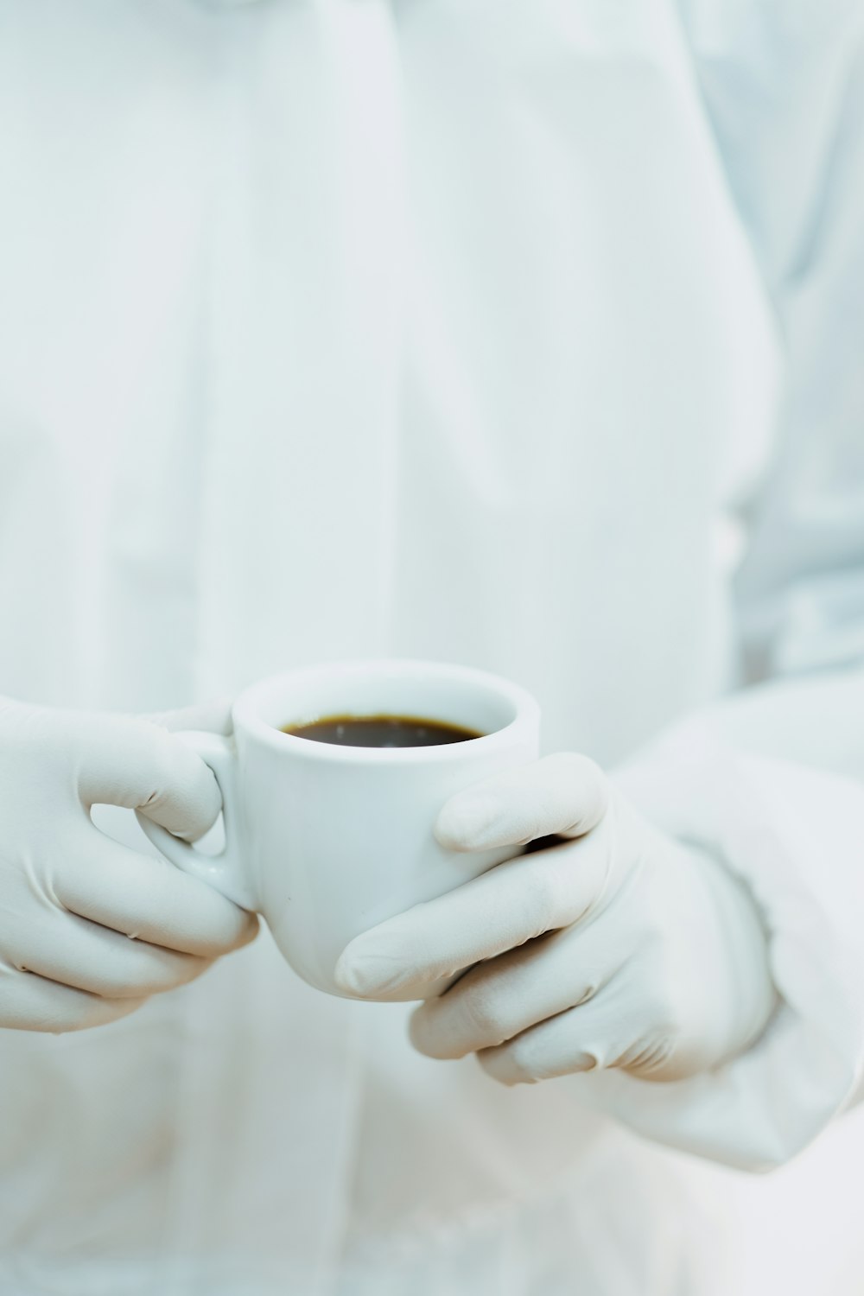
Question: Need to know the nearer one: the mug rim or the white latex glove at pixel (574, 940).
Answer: The mug rim is in front.

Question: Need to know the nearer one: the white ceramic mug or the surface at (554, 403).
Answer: The white ceramic mug is in front.

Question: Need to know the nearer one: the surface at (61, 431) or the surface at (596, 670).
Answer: The surface at (61, 431) is in front.

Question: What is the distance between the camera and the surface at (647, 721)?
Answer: That's 61.4 cm.

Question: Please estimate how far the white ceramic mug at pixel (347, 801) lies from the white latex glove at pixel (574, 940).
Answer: Estimated: 10.7 cm.

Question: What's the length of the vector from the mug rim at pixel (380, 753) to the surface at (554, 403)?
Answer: roughly 20.6 cm

